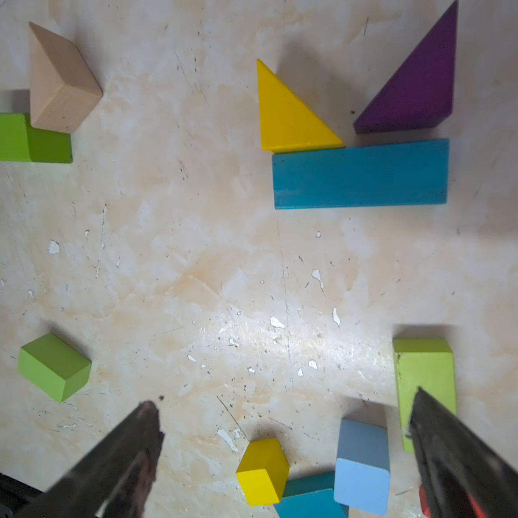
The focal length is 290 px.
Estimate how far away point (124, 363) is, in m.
0.245
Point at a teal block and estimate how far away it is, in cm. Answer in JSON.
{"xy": [307, 498], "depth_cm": 20.1}
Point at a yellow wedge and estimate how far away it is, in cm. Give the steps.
Location: (290, 116)
Edge pixels: (261, 143), (302, 101)
Size in the image = sqrt((302 - 261)**2 + (143 - 101)**2) = 59 px
True size ~ 2.8 cm
Distance from the camera = focal length * true size / size in the image = 290 * 2.8 / 59 = 13.8 cm
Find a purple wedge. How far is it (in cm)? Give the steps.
Location: (415, 89)
Edge pixels: (402, 63), (453, 104)
Size in the image = sqrt((453 - 402)**2 + (104 - 63)**2) = 65 px
True size ~ 2.8 cm
Distance from the camera = focal length * true size / size in the image = 290 * 2.8 / 65 = 12.5 cm
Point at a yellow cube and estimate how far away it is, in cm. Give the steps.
Location: (263, 471)
Edge pixels: (237, 477), (289, 469)
Size in the image = sqrt((289 - 237)**2 + (477 - 469)**2) = 53 px
True size ~ 3.7 cm
Distance from the camera = focal length * true size / size in the image = 290 * 3.7 / 53 = 20.2 cm
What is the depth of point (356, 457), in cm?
17.0
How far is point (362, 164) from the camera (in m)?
0.151
